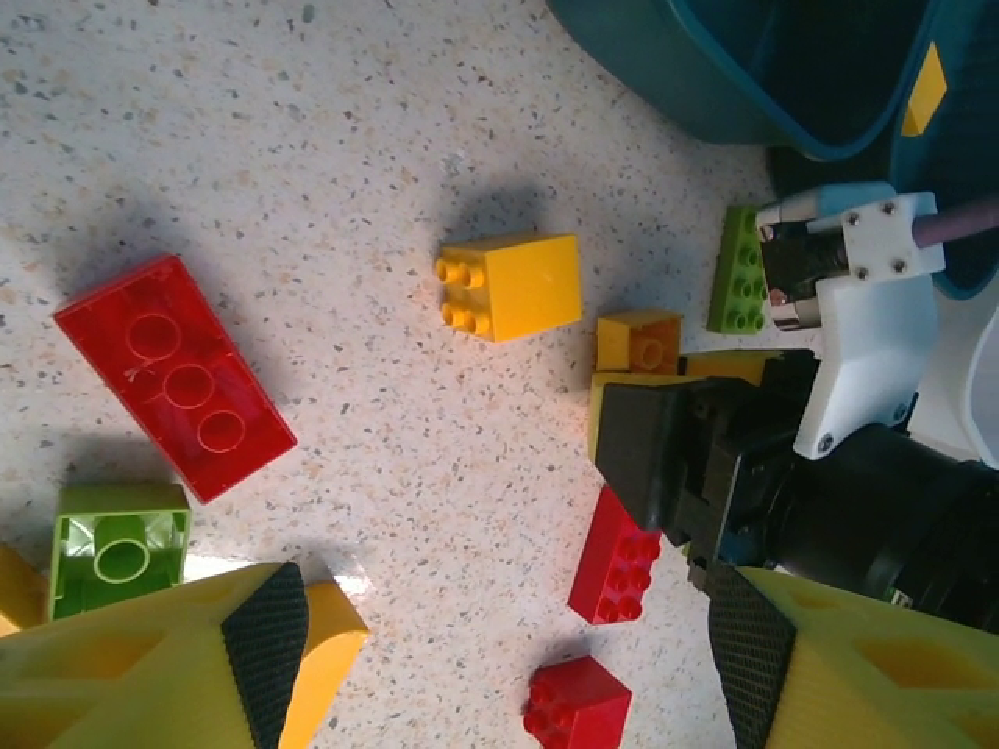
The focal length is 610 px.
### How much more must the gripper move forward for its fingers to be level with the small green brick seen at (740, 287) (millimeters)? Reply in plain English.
The forward distance from the fingertips along the gripper's axis to the small green brick seen at (740, 287) is 223 mm.

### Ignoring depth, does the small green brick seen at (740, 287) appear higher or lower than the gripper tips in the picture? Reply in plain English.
In the picture, the small green brick seen at (740, 287) appears higher than the gripper tips.

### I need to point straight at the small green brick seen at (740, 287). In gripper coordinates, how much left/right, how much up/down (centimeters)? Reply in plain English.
The in-plane displacement from the gripper axis to the small green brick seen at (740, 287) amounts to 11.5 cm right and 2.6 cm down.

